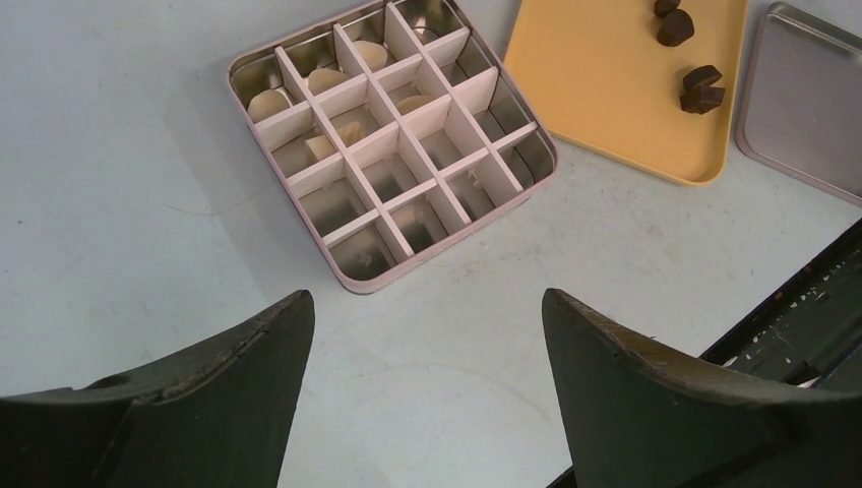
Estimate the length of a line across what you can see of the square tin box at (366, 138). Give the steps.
Real size ~ 18.8 cm
Endpoints: (284, 188), (498, 60)
Size in pixels = sqrt((498 - 284)**2 + (188 - 60)**2) = 249 px
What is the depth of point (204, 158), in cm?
33.5
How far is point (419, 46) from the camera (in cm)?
32.4
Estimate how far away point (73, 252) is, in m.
0.31
